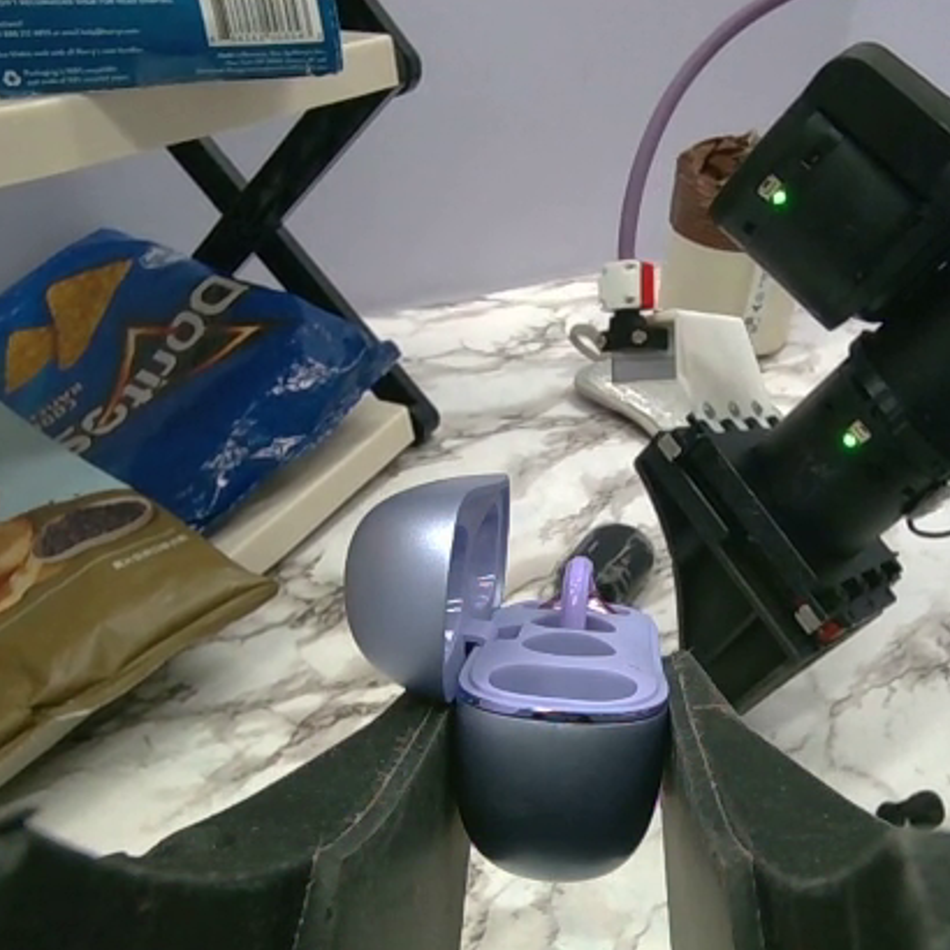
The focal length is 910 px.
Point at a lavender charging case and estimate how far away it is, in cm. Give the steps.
Location: (559, 710)
Edges: (421, 487), (632, 853)
Span in the image = sqrt((632 - 421)**2 + (853 - 487)**2) = 422 px
Real span ~ 5.2 cm
Distance = focal length * real span / span in the image = 910 * 5.2 / 422 = 11.2 cm
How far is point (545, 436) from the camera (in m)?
0.60
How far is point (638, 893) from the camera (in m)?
0.34
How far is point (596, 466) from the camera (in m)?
0.57
